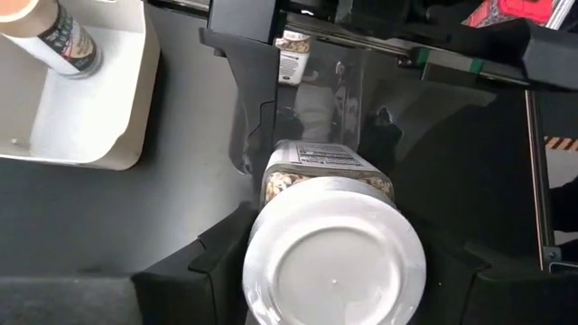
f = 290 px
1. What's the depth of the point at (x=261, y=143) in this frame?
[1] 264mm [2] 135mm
[2]
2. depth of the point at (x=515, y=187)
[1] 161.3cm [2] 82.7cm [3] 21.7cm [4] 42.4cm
[4]
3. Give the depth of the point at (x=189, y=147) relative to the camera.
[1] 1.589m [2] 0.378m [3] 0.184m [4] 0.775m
[2]
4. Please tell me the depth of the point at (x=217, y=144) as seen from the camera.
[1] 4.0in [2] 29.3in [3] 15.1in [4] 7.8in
[3]
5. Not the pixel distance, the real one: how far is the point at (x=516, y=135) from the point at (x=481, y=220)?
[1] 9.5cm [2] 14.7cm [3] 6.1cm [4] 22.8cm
[2]
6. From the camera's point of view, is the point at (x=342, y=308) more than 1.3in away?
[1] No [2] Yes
[2]
